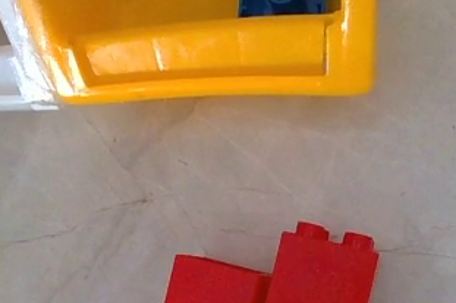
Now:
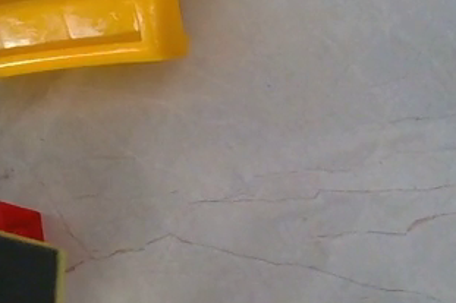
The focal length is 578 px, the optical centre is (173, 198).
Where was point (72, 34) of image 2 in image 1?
[243, 61]
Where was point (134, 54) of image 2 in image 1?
[313, 87]
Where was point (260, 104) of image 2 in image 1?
[442, 147]
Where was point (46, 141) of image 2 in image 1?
[190, 166]
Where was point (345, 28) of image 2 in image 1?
out of view
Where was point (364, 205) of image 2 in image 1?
out of view
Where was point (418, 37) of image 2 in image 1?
out of view
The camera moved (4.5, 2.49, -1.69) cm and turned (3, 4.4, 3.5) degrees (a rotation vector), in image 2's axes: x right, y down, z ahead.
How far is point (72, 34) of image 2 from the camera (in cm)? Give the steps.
In image 1: (243, 61)
Lens distortion: small
Without the rotation = (243, 61) rotated by (-3, -4.4, -3.5) degrees = (190, 91)
Parallax in x = 190 − 72 = 118 px
Pixels from centre = 190 − 173 = 17 px
Depth = (focal length × move right − pixels from centre × move ahead) / parallax = (578 × 4.5 − 17 × (-1.69)) / 118 = (2601 − (-28.73)) / 118 = 2629.73 / 118 = 22.3 cm
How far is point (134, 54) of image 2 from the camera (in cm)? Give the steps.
In image 1: (313, 87)
Lens distortion: small
Without the rotation = (313, 87) rotated by (-3, -4.4, -3.5) degrees = (260, 113)
Parallax in x = 260 − 134 = 126 px
Pixels from centre = 260 − 173 = 87 px
Depth = (focal length × move right − pixels from centre × move ahead) / parallax = (578 × 4.5 − 87 × (-1.69)) / 126 = (2601 − (-147.03)) / 126 = 2748.03 / 126 = 21.8 cm
